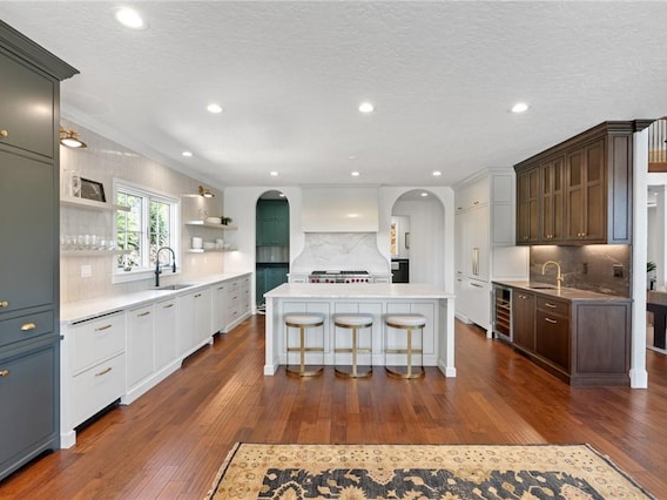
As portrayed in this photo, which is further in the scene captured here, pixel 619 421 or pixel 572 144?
pixel 572 144

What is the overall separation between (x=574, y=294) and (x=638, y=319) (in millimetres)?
563

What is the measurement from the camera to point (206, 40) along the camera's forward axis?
202 cm

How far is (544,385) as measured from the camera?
345 centimetres

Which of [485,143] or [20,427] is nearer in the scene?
[20,427]

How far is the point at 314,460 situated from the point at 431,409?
3.85 feet

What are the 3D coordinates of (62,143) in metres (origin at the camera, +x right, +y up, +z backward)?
(-2.05, 0.81, -2.74)

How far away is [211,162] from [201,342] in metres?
2.42

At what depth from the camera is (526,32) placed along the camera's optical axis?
191cm

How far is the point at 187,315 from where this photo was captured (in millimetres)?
4225

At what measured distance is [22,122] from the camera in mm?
2109

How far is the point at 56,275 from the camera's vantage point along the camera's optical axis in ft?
7.75

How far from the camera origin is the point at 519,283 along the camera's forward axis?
16.1 feet

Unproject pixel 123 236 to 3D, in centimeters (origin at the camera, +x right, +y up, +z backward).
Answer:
(-235, 15, -404)

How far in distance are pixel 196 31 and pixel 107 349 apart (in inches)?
92.2

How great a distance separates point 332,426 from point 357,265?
4.41 m

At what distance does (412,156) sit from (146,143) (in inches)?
126

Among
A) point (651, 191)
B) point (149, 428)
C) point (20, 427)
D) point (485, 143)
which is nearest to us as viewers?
point (20, 427)

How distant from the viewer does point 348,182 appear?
6.36 metres

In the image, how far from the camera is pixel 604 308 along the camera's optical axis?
341 cm

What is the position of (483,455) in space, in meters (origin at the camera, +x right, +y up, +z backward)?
(0.95, -1.30, -2.25)

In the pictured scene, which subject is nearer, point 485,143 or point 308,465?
point 308,465

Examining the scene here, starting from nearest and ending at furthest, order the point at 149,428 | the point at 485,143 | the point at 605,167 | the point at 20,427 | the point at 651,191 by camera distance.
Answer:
the point at 20,427 < the point at 149,428 < the point at 605,167 < the point at 485,143 < the point at 651,191
